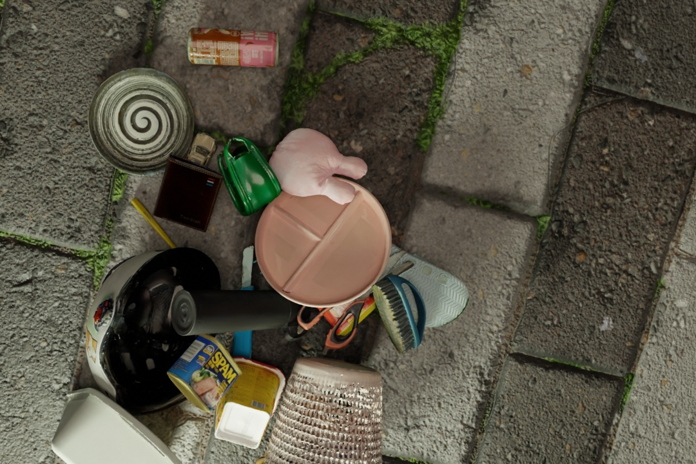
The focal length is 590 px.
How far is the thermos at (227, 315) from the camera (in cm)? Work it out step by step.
Edges: (170, 312), (298, 312)
Actual size across the line of sight ≈ 20.6 cm
Apparent size = 298 - 170 = 128 px
Depth = focal length × actual size / apparent size = 590 × 20.6 / 128 = 95.0 cm
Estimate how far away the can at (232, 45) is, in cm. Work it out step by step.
Edges: (187, 45), (277, 50)
Actual size across the line of sight ≈ 14.9 cm
Apparent size = √((277 - 187)² + (50 - 45)²) = 90 px
Depth = focal length × actual size / apparent size = 590 × 14.9 / 90 = 97.7 cm
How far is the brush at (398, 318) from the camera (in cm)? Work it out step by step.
Edges: (386, 275), (417, 347)
Actual size across the line of sight ≈ 12.7 cm
Apparent size = √((417 - 386)² + (347 - 275)²) = 78 px
Depth = focal length × actual size / apparent size = 590 × 12.7 / 78 = 96.1 cm
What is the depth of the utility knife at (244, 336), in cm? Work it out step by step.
Edges: (249, 246), (241, 357)
Actual size across the line of sight ≈ 19.8 cm
Apparent size = √((249 - 241)² + (357 - 246)²) = 111 px
Depth = focal length × actual size / apparent size = 590 × 19.8 / 111 = 105.2 cm
